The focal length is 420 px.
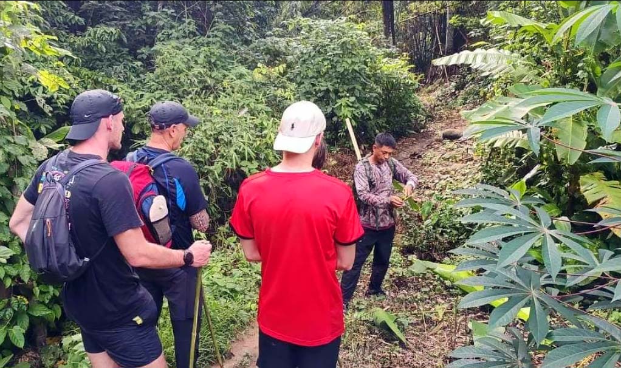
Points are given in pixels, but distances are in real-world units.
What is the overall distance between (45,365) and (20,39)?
109 inches

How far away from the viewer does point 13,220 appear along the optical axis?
2.35 metres

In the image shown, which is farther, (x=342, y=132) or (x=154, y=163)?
(x=342, y=132)

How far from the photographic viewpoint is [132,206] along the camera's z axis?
6.73 ft

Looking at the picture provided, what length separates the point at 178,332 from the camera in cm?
280

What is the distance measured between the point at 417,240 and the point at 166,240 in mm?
3674

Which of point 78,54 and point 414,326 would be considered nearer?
point 414,326

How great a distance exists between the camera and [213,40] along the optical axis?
26.4 ft

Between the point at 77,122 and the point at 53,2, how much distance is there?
22.4ft

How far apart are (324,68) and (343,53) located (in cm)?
56

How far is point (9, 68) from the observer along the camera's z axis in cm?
351

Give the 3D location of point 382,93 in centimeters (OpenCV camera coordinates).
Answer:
(159, -200, 937)

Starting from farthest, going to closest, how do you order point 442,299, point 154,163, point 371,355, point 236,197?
point 236,197 > point 442,299 > point 371,355 > point 154,163

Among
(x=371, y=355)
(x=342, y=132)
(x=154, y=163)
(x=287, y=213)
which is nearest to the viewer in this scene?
(x=287, y=213)

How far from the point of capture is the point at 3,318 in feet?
11.2

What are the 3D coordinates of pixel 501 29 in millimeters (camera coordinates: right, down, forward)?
(2953, -2390, 6535)

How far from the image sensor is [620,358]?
1.57m

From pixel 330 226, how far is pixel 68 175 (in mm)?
1277

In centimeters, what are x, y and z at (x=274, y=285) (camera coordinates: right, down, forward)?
(-18, 49, 205)

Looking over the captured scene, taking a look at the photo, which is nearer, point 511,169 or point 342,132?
point 511,169

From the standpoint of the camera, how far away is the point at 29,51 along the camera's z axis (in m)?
4.79

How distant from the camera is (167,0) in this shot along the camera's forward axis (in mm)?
8617

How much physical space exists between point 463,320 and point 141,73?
21.7ft
